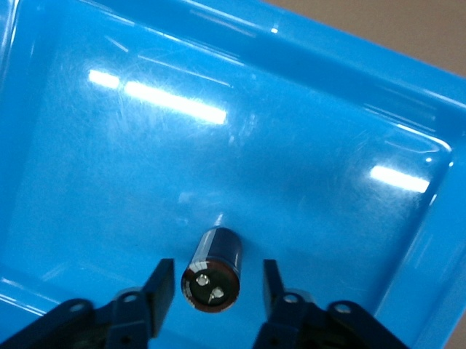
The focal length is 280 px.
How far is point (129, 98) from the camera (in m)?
0.176
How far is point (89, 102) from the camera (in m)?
0.178
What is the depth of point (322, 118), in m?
0.171
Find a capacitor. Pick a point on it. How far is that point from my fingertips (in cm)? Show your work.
Where the fingertips would meet: at (217, 284), depth ≈ 16.4 cm
Capacitor: at (212, 270), depth ≈ 13.6 cm
Ahead = object depth - fingertip depth = 13.6 - 16.4 = -2.8 cm
Right of the fingertips ≈ -0.1 cm
Down from the fingertips ≈ -1.7 cm
Distance = √(ahead² + right² + down²) = √((-2.8)² + (-0.1)² + (-1.7)²) = 3.3 cm
